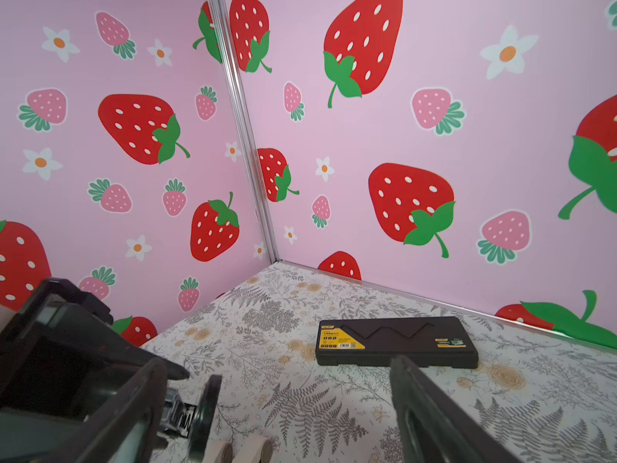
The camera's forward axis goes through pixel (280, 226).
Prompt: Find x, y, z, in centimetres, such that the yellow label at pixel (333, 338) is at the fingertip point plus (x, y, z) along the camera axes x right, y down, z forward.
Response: (10.2, 14.6, 38.4)

